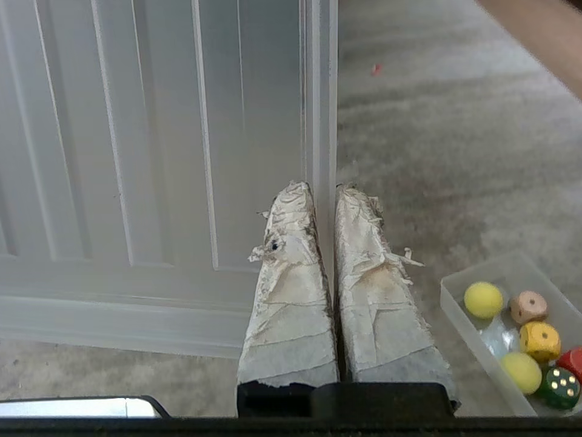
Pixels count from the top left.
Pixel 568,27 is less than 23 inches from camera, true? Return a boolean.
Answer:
false
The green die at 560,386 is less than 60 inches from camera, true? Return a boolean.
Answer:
true
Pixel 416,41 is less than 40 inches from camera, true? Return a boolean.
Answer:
false
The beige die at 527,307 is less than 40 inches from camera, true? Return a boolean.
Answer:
true
